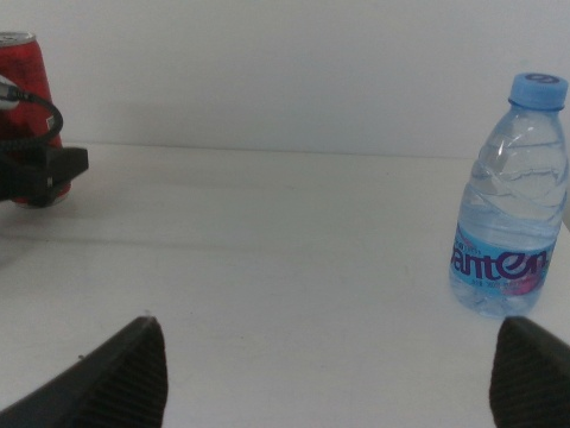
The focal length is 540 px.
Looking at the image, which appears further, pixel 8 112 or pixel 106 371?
pixel 8 112

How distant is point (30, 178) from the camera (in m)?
0.426

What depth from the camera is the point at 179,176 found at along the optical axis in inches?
22.56

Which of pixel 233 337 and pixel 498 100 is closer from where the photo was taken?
pixel 233 337

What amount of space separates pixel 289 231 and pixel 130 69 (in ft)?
0.928

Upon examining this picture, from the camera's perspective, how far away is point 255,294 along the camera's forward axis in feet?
1.304

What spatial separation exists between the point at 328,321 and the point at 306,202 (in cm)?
17.8

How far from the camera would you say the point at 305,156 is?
2.065ft

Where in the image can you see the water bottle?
(512,196)

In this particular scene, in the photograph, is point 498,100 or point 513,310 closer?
point 513,310

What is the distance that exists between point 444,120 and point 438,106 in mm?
19

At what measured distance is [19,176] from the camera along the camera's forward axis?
1.381 feet

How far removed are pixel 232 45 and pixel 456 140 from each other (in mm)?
279

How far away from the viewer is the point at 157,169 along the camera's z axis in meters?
0.591

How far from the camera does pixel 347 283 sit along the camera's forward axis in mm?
411

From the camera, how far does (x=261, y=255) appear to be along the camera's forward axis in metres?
0.445

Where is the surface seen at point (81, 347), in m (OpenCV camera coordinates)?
(-0.130, 0.086, 0.347)

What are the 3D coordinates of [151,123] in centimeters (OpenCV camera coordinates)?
(-15.8, -10.7, 63.8)
